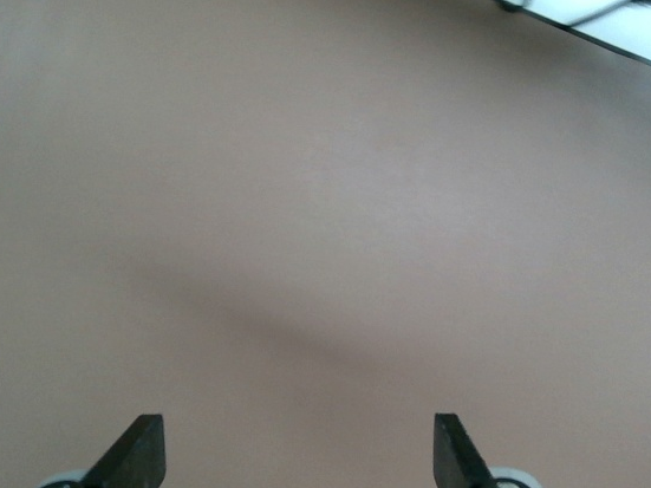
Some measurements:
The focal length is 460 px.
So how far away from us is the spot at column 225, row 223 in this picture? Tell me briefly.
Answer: The depth is 53.7 cm.
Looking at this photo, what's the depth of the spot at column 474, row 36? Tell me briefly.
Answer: It's about 51.8 cm away.
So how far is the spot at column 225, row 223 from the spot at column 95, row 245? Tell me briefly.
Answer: It's about 16.0 cm.
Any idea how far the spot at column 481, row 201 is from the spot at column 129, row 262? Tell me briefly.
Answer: Somewhere around 41.7 cm.
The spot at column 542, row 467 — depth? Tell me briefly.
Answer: I'd say 51.9 cm.
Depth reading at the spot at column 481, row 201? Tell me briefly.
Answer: 51.9 cm, roughly.
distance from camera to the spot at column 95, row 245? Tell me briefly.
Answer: Around 54.6 cm.
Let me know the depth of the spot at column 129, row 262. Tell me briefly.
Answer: The spot at column 129, row 262 sits about 54.4 cm away.
